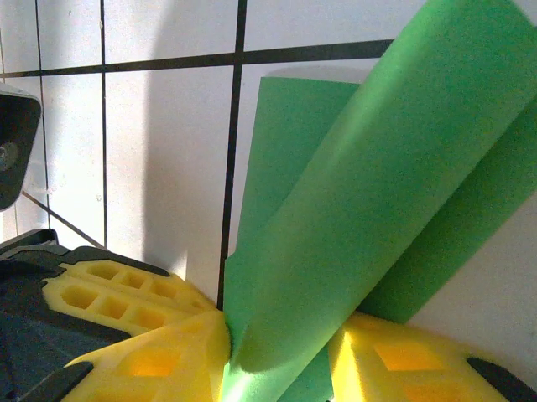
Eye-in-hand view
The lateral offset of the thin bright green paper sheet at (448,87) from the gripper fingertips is 1.0 in to the right.
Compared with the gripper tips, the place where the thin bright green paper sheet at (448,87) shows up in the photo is higher.
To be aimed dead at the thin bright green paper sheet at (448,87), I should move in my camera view up.
